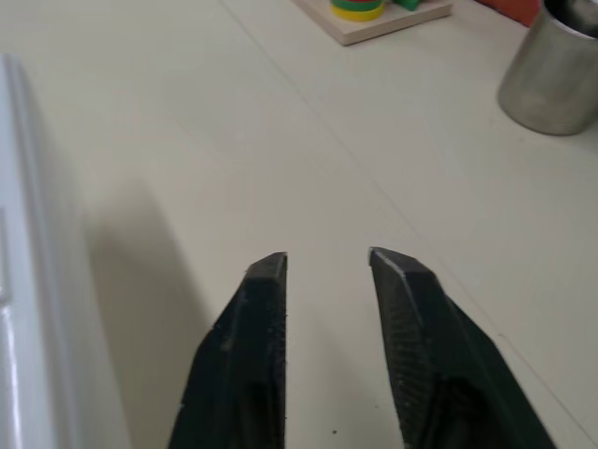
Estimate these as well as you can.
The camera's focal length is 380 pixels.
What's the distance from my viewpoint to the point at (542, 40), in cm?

28.5 centimetres

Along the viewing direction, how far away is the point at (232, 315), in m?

0.070 metres

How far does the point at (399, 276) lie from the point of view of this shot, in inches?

3.0 inches

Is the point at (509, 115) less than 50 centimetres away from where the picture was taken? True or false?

true

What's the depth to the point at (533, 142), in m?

0.325 metres

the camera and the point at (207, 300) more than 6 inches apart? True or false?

true

